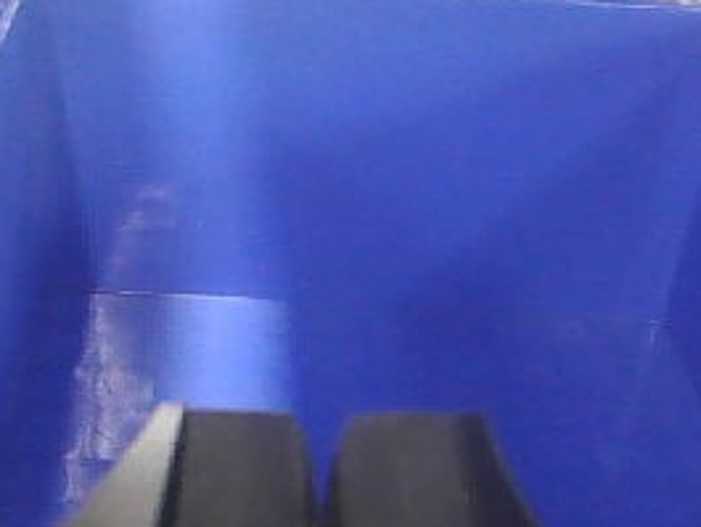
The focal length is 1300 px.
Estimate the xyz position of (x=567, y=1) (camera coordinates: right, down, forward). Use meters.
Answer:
(0.098, -0.118, 0.587)

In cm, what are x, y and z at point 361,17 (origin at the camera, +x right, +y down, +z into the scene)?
(0.5, -11.1, 58.3)

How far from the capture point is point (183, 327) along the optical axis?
2.033 feet

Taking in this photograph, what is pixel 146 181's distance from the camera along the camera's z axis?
2.012ft

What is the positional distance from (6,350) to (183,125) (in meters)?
0.147

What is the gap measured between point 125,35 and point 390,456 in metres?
0.500

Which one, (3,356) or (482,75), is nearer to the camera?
(3,356)

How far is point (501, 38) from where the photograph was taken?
59.2cm

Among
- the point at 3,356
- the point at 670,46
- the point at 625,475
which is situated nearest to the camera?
the point at 3,356

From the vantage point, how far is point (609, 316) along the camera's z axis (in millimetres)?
664

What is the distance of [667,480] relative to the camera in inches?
22.12

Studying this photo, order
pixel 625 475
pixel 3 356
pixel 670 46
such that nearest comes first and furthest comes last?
pixel 3 356
pixel 625 475
pixel 670 46

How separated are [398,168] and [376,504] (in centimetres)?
52.3

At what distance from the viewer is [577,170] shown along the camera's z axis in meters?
0.625

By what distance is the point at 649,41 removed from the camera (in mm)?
598

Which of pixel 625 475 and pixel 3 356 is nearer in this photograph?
pixel 3 356

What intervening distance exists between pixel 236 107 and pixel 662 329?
0.239 metres

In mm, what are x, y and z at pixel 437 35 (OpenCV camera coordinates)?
(40, -103, 589)

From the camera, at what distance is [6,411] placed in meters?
0.514

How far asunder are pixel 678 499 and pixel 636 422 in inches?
2.01

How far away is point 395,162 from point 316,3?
87mm

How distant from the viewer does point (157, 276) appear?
0.637 meters
